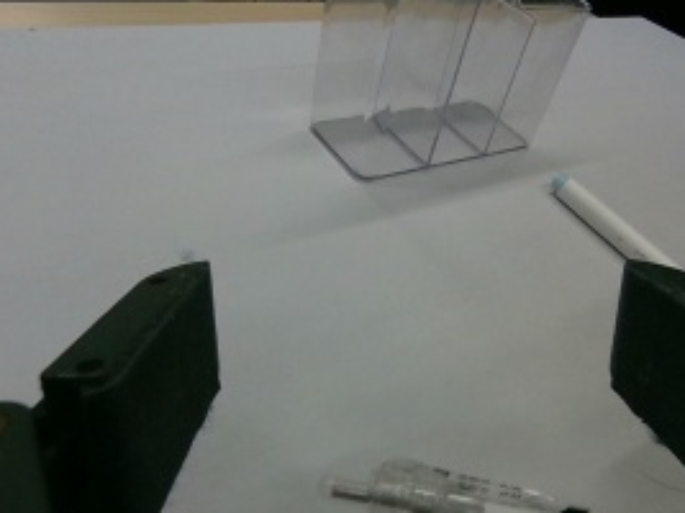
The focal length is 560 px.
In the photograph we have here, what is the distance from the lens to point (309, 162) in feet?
0.94

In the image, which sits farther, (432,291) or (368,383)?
(432,291)

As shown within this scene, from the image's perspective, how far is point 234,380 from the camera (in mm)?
185

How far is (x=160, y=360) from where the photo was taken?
76 mm

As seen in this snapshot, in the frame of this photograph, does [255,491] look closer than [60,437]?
No

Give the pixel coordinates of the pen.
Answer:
[496, 511]

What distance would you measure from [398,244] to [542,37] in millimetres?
132

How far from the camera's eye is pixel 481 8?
0.24 m

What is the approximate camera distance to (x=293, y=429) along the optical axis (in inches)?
6.90

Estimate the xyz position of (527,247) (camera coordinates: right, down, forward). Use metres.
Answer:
(0.089, -0.004, 0.263)

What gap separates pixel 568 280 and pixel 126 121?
231 mm

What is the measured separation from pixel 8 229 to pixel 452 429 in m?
0.18

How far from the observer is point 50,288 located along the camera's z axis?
20.2 cm

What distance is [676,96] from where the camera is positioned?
0.45 meters

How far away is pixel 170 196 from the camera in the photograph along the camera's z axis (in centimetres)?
25.0

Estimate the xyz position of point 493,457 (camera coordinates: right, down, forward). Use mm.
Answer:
(49, 65, 178)

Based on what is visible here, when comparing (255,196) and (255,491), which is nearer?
(255,491)

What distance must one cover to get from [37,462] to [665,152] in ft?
1.34
